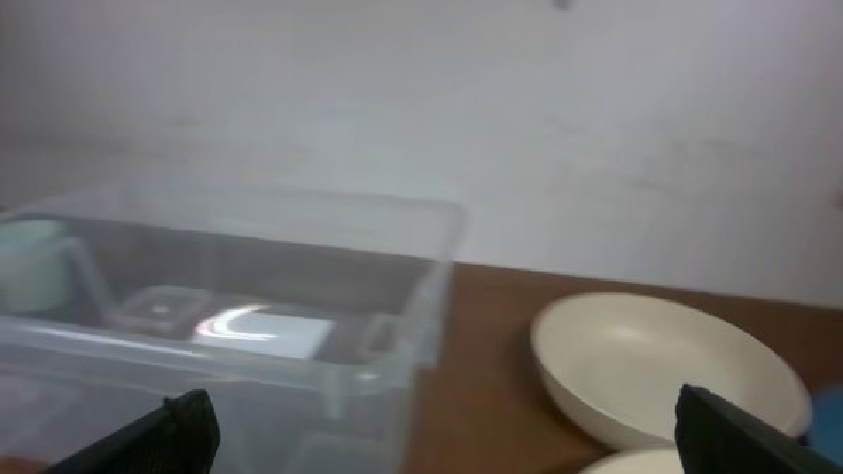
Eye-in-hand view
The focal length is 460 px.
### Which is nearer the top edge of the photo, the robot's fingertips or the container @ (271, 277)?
The container @ (271, 277) is nearer the top of the photo than the robot's fingertips.

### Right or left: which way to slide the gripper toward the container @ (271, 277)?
It's left for the container @ (271, 277).

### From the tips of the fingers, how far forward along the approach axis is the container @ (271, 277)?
It's 0.369 m.

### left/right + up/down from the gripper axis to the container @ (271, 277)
It's 0.183 m left and 0.168 m down in the gripper's frame.

